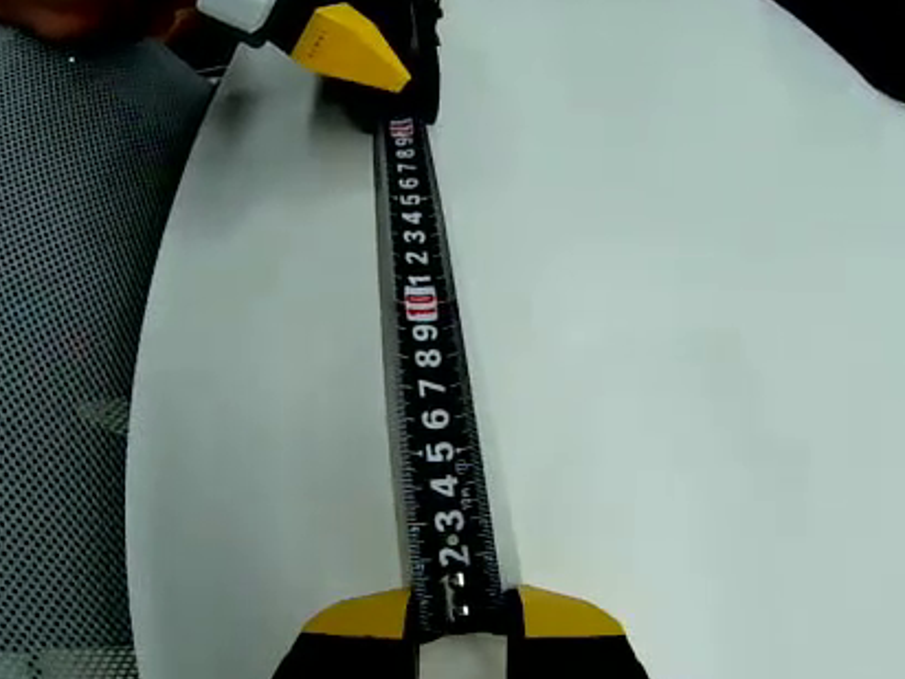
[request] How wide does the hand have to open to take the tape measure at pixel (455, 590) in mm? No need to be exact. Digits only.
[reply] 23
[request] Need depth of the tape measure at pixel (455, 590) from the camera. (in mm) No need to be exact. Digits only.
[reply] 105
